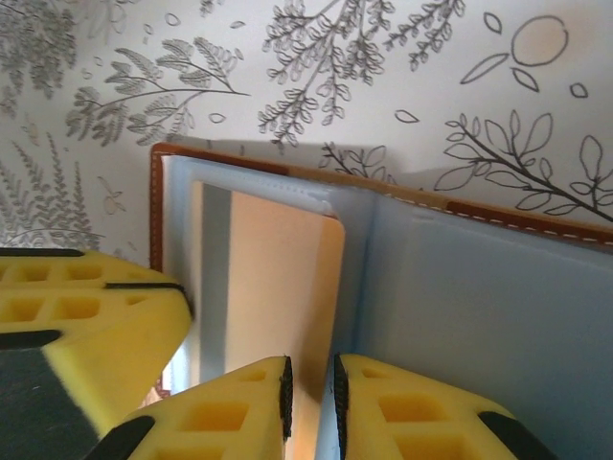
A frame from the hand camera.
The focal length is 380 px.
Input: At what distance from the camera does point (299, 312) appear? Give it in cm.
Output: Its depth is about 9.2 cm.
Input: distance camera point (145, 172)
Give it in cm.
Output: About 14.3 cm.
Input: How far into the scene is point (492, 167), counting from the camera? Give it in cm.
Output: Somewhere near 7.7 cm.
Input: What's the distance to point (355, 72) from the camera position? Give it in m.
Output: I'd say 0.090 m.
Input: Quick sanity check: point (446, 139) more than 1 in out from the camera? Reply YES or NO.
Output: YES
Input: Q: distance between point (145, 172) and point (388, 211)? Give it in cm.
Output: About 10.4 cm apart.
